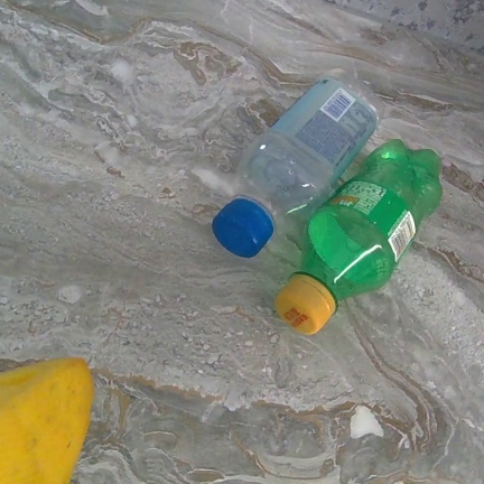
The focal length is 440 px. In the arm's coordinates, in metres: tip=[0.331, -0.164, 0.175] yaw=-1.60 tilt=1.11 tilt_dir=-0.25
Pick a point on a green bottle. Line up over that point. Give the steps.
Green bottle: at (370, 226)
Spot straight below the gripper: (178, 459)
Error right in the picture: about 0.078 m
Error up in the picture: about 0.116 m
Picture right, in the arm's axes = (cos(yaw), sin(yaw)) = (cos(-1.60), sin(-1.60)) = (-0.029, -1.000)
Picture up, in the arm's axes = (-sin(yaw), cos(yaw)) = (1.000, -0.029)
Move = error right * picture right + error up * picture up = 0.078 * (-0.029, -1.000) + 0.116 * (1.000, -0.029) = (0.114, -0.081) m
Target = tip + move = (0.331, -0.164) + (0.114, -0.081) = (0.445, -0.245) m
Distance to move = sqrt(0.114^2 + (-0.081)^2) = 0.140 m
Lined up to begin with (within 0.02 m)? 0.140 >= 0.02, so no
